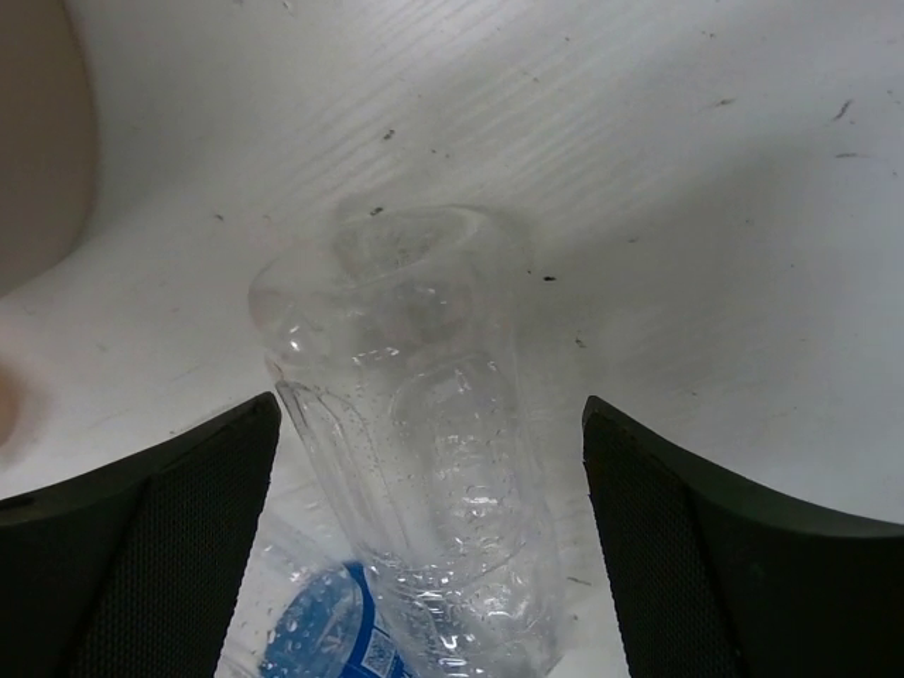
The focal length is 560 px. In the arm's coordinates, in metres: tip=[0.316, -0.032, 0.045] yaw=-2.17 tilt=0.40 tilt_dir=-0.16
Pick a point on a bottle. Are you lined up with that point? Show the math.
Bottle: pixel (384, 317)
Where the gripper would land: (448, 357)
Gap right in the image ≈ -0.019 m
Gap up in the image ≈ 0.012 m
Image right, in the arm's axes = (cos(yaw), sin(yaw)) = (cos(-2.17), sin(-2.17)) = (-0.564, -0.826)
Image up, in the arm's axes = (-sin(yaw), cos(yaw)) = (0.826, -0.564)
Move = gap right · image right + gap up · image up = -0.019 · (-0.564, -0.826) + 0.012 · (0.826, -0.564) = (0.021, 0.009) m
Goal = tip + move = (0.316, -0.032) + (0.021, 0.009) = (0.337, -0.023) m
Length of the move = √(0.021² + 0.009²) = 0.023 m
Lined up (within 0.02 m)? 0.023 ≥ 0.02, so no
